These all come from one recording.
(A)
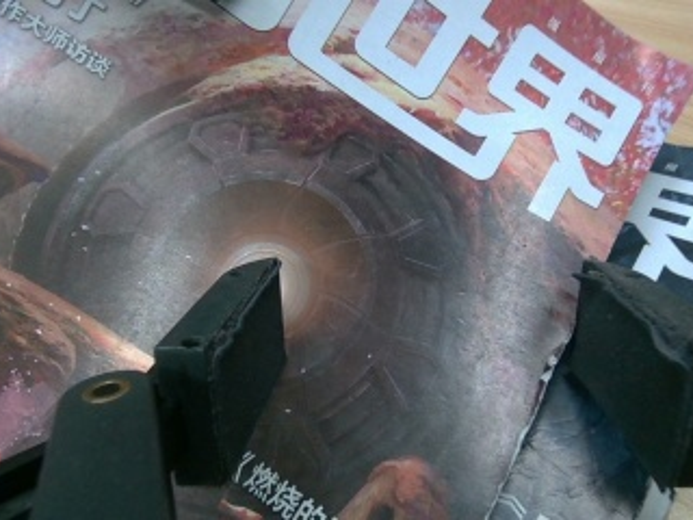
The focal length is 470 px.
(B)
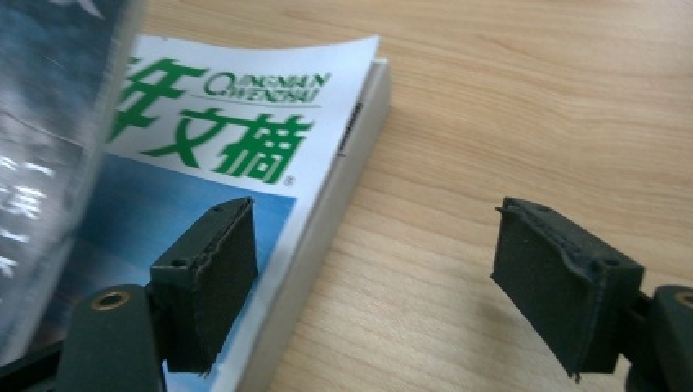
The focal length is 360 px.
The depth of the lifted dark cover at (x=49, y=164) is 10.1 centimeters.
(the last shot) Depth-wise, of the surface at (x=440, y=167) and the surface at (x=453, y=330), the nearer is the surface at (x=453, y=330).
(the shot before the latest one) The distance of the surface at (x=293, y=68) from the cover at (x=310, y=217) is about 4.4 centimeters.
